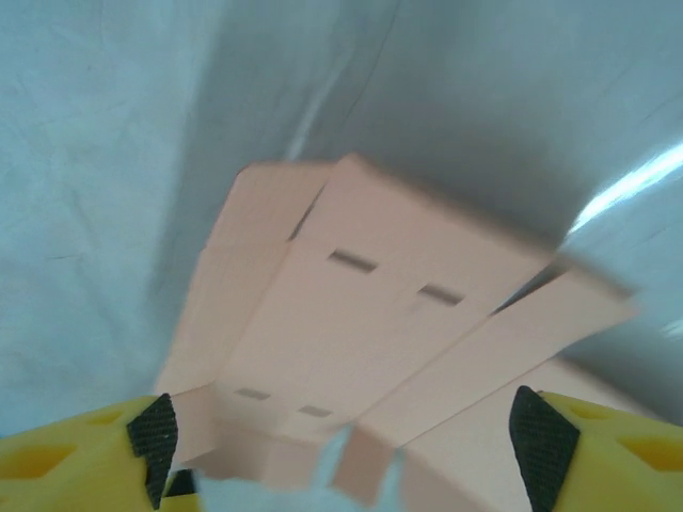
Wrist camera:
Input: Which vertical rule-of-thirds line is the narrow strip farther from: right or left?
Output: left
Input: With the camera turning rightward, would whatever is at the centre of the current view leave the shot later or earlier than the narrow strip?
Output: earlier
